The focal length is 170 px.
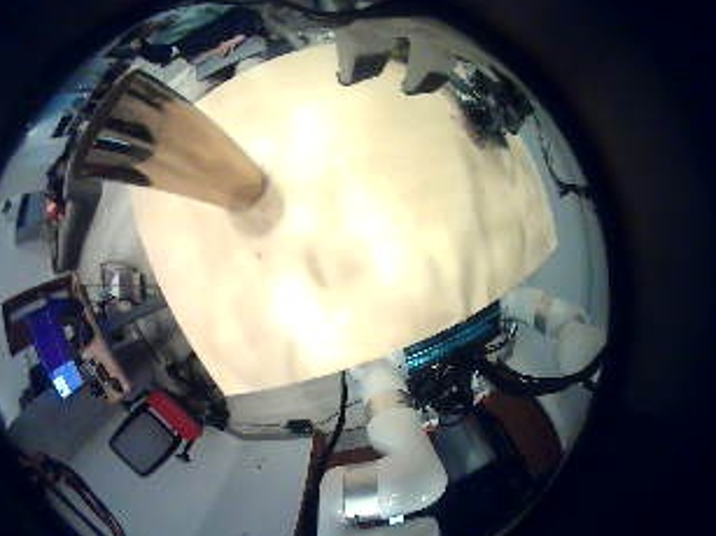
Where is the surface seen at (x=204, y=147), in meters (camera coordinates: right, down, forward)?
(-0.130, -0.129, 0.108)

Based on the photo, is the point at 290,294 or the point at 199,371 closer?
the point at 290,294

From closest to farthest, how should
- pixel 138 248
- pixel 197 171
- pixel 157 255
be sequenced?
pixel 197 171
pixel 157 255
pixel 138 248

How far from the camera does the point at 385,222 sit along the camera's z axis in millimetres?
322

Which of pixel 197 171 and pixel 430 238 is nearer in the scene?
pixel 197 171

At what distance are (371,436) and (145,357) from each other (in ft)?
7.313

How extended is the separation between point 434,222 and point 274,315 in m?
0.357

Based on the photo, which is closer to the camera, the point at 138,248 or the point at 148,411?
the point at 148,411

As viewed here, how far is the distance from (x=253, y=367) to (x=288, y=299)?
19.5 cm

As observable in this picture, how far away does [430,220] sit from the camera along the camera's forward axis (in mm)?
337

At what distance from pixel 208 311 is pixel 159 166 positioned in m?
0.319

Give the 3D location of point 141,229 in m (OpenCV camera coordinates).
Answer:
(-0.513, -0.137, 0.209)

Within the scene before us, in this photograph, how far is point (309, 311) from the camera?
313 mm

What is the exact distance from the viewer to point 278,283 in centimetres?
29.7

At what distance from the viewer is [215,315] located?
0.275 m

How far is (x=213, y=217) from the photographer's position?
0.259 metres

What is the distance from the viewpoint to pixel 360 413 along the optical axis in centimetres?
123.3

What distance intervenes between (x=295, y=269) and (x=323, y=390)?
1.221 m

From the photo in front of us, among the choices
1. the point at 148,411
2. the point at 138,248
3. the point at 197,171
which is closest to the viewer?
the point at 197,171

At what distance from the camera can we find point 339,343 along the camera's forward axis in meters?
0.331

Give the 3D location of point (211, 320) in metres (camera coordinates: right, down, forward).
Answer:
(-0.312, 0.109, 0.273)

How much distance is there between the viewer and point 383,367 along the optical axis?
1.175ft

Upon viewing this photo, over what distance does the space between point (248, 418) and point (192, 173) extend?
75.12 inches
